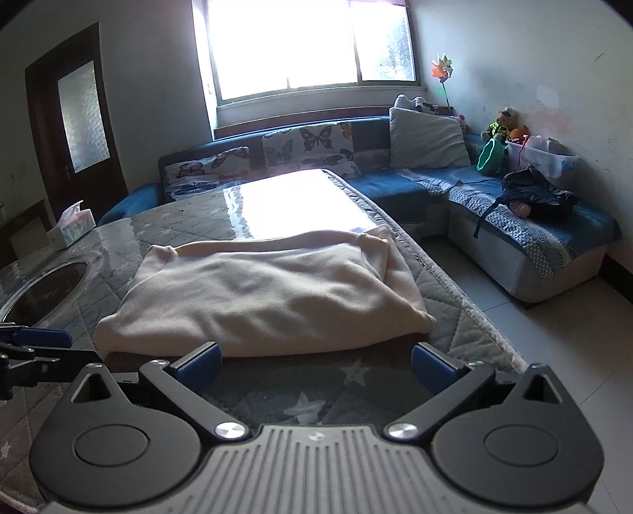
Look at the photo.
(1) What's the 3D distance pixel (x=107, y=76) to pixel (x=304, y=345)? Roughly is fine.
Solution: about 2.53 meters
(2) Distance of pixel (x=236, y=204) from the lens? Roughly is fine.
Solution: about 0.53 meters
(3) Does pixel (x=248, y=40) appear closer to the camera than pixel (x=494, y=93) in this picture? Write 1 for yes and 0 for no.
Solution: 0
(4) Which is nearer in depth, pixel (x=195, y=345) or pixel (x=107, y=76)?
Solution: pixel (x=195, y=345)
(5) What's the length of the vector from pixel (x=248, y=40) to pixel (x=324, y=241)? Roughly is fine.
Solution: about 2.92 meters
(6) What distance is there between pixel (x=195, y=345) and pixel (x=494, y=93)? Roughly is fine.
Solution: about 2.47 meters
